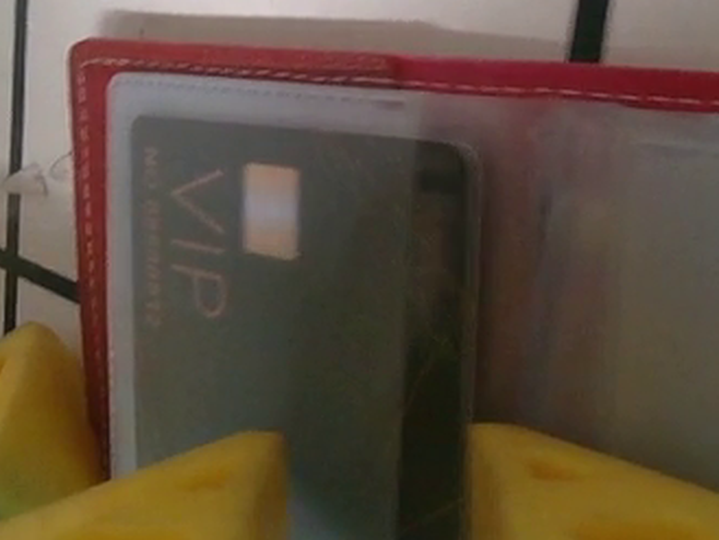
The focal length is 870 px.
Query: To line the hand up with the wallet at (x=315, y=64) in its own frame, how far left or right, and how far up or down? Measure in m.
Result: Go 0.007 metres to the left and 0.035 metres up.
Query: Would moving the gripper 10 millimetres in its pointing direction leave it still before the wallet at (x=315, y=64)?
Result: Yes
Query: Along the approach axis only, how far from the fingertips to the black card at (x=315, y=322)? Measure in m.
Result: Still 0.018 metres.
